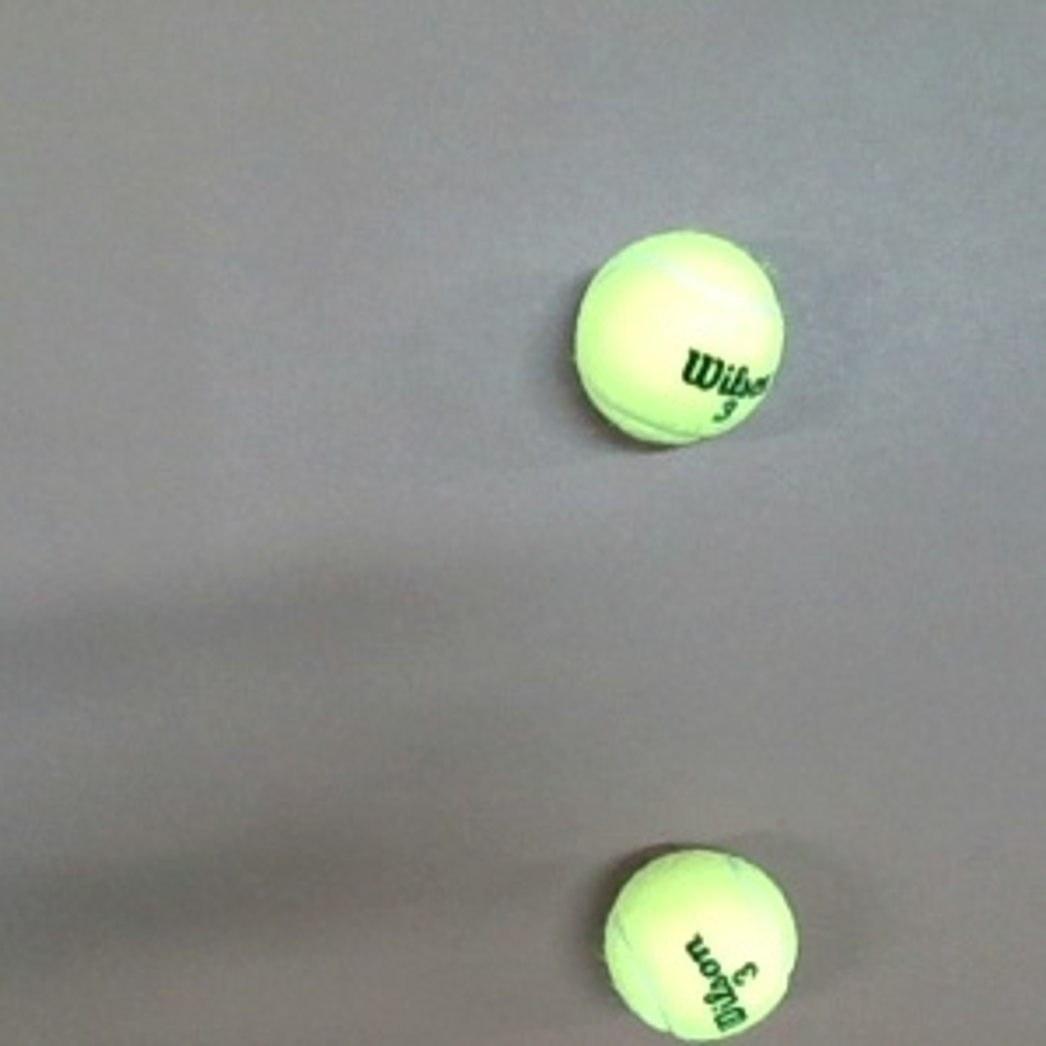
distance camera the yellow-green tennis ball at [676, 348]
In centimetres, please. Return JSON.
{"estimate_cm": 41.8}
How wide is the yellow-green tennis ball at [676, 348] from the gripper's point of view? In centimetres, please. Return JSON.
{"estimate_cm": 6.5}
